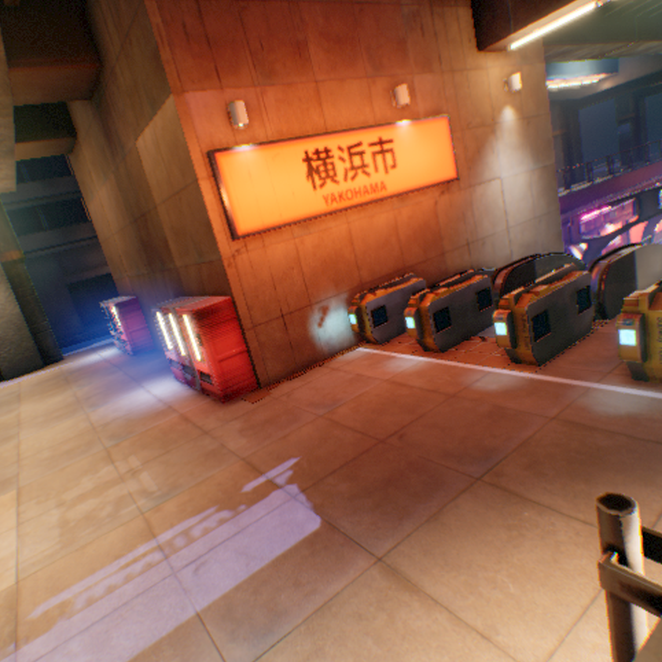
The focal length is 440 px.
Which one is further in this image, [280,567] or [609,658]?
[280,567]

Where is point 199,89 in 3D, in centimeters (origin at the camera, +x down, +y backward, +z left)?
(-443, -803, 244)

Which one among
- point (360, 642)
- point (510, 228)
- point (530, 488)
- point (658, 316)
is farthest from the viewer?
point (510, 228)

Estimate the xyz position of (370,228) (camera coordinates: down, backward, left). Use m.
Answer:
(-2.44, -10.64, -0.90)

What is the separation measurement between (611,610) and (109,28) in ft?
38.9

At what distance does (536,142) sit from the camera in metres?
14.4

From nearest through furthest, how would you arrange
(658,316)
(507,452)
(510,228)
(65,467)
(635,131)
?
(507,452) < (658,316) < (65,467) < (510,228) < (635,131)

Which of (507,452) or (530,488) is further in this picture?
(507,452)

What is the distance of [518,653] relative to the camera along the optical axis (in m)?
3.02

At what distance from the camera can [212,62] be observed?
8.14 metres

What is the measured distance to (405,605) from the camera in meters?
3.55

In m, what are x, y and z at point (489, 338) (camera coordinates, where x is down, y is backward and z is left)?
(0.16, -8.89, -3.10)

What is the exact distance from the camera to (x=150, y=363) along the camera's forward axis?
1406 centimetres

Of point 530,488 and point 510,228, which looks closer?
point 530,488

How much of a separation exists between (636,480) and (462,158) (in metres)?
10.1

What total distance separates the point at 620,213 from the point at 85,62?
28.6 meters

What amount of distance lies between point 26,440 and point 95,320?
81.9 ft

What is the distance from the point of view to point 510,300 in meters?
7.01

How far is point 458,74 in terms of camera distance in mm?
12074

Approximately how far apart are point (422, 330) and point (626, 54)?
30.3 meters

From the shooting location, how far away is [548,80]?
99.9 ft

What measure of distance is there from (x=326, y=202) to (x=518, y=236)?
751cm

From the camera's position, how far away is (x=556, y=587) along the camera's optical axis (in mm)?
3440
